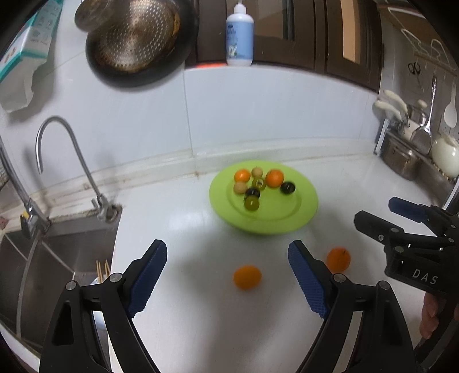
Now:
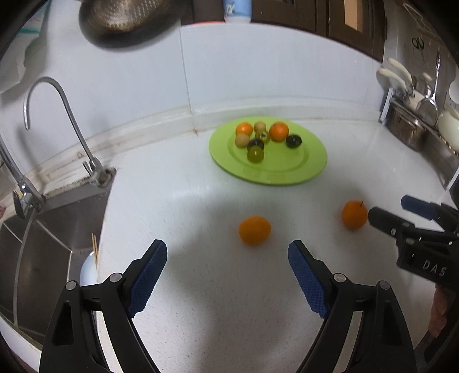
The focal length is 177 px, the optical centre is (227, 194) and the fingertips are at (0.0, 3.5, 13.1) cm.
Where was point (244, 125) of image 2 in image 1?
[242, 172]
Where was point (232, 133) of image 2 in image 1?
[231, 179]
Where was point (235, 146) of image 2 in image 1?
[233, 193]
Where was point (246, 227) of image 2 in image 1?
[240, 275]
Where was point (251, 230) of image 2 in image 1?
[244, 278]
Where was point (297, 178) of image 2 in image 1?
[289, 226]
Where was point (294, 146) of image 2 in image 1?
[288, 192]
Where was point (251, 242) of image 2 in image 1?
[244, 287]
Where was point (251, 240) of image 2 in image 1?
[244, 285]
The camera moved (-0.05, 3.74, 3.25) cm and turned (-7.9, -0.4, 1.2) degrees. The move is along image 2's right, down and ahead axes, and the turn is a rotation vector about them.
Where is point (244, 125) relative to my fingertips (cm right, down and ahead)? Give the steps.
Match in image 1: (242, 172)
Lens distortion: too large to triangulate
Depth ≈ 32.9 cm
Right of the camera ≈ 3.3 cm
Down from the camera ≈ -13.7 cm
Offset = (right, down, depth) - fingertips = (3.3, -13.7, 32.9) - (0.0, 3.5, 13.1) = (3.3, -17.2, 19.8) cm
If I closed now, would that point be between the fingertips? no
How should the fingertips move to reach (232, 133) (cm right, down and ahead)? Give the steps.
Match in image 1: (231, 179)
Lens distortion: too large to triangulate
Depth ≈ 34.2 cm
Right of the camera ≈ 1.1 cm
Down from the camera ≈ -12.4 cm
Offset = (right, down, depth) - fingertips = (1.1, -12.4, 34.2) - (0.0, 3.5, 13.1) = (1.1, -15.9, 21.1) cm
If I closed now, would that point be between the fingertips? no
